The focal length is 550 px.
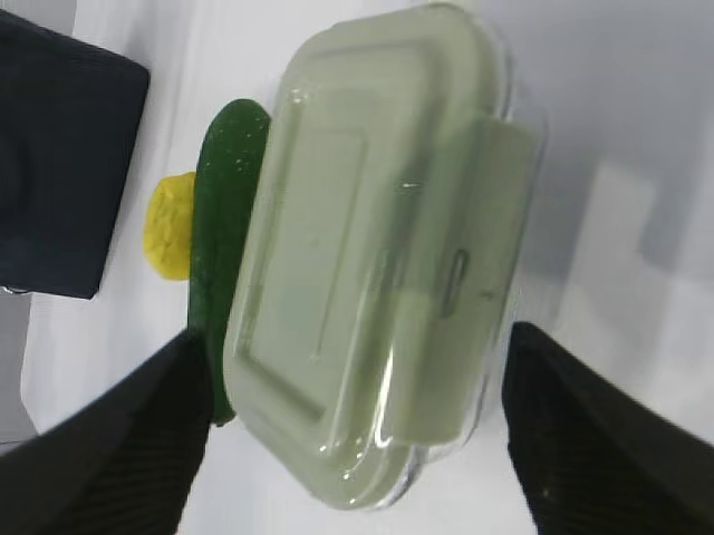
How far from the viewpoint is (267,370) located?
19.0cm

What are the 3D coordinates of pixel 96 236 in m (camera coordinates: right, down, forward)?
(-0.260, -0.010, 0.546)

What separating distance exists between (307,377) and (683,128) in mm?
128

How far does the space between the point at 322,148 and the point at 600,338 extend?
0.102 meters

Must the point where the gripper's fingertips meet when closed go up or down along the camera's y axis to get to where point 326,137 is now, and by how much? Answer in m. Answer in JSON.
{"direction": "up", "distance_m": 0.061}

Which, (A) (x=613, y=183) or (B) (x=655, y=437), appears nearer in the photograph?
(B) (x=655, y=437)

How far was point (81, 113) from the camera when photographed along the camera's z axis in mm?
491

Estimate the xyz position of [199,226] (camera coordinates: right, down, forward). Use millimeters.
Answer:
(-85, -11, 289)

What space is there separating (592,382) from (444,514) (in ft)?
0.407

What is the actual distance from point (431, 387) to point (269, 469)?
0.553ft

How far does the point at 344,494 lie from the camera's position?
0.508 ft

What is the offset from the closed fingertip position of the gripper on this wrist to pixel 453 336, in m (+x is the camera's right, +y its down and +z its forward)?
(0.026, -0.002, 0.025)

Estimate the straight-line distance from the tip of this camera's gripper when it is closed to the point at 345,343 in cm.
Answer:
3.7

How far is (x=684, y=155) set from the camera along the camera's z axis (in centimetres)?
14.7

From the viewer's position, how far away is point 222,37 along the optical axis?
39.0cm

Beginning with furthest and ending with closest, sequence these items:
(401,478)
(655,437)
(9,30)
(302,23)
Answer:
1. (9,30)
2. (302,23)
3. (401,478)
4. (655,437)

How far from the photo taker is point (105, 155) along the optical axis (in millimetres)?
518

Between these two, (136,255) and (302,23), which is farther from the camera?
(136,255)

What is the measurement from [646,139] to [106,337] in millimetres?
507

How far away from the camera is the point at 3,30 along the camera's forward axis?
43.6cm

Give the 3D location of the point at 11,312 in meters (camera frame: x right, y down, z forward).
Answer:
(-0.738, 0.139, 1.172)

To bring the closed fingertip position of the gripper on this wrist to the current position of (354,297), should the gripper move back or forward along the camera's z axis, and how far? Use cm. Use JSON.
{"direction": "forward", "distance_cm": 3.6}

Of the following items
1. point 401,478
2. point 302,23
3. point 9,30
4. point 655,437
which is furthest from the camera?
point 9,30

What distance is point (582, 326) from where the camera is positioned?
0.534 feet

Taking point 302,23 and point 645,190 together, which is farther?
point 302,23

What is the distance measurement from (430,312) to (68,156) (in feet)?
1.514

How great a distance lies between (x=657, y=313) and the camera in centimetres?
14.7
